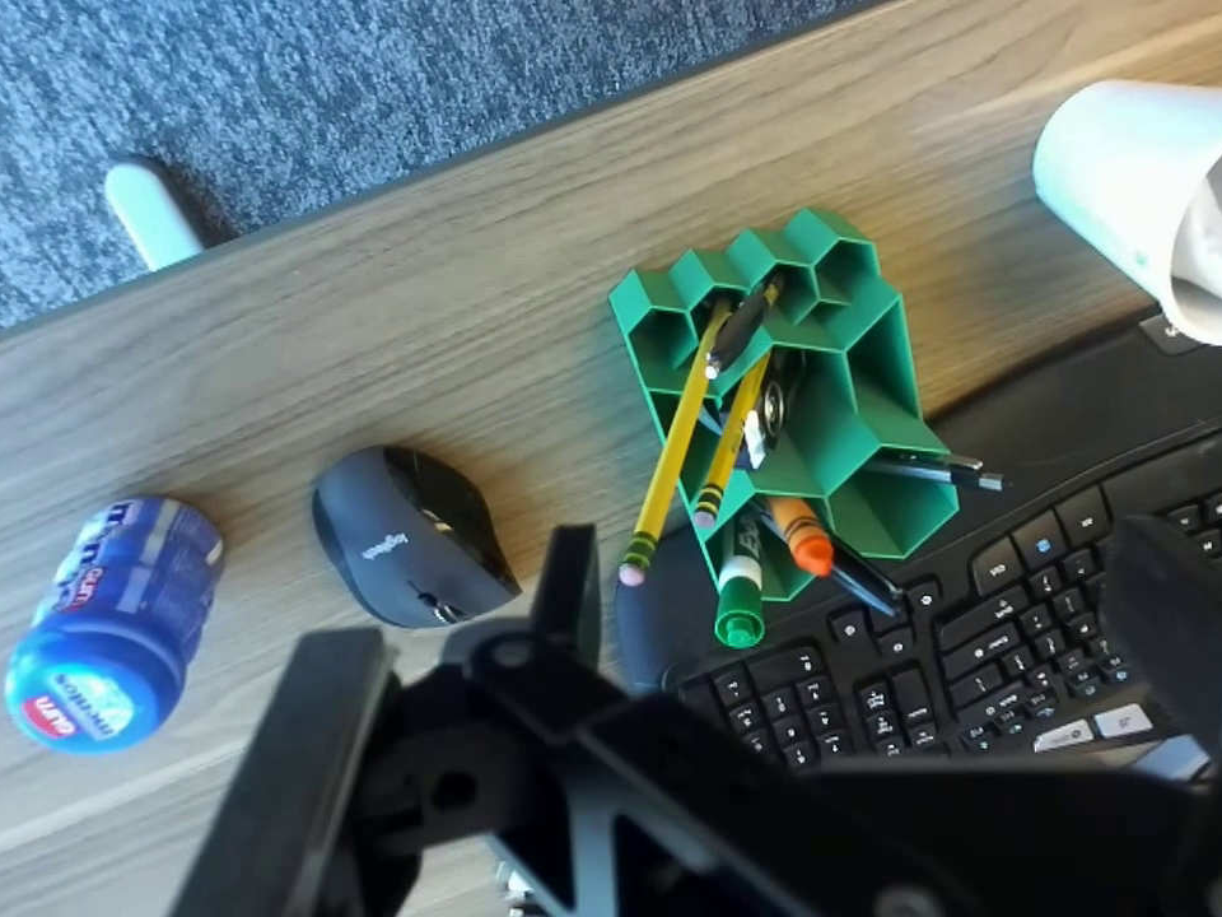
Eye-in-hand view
[request] How long is the blue gum tub from one end to the other? (in cm) Digits only.
[reply] 10.6
[request] Looking at the blue gum tub, how wide is it? (in cm) Digits only.
[reply] 5.8
[request] how far away is the blue gum tub from the camera in this shot
(in cm) Digits only.
[reply] 33.4
[request] What distance separates the green-capped marker from the camera? (in cm) Digits only.
[reply] 35.1
[request] Tell me how far it is between the green-capped marker at column 741, row 599 and the blue gum tub at column 115, row 611. (in cm) Digits only.
[reply] 22.6
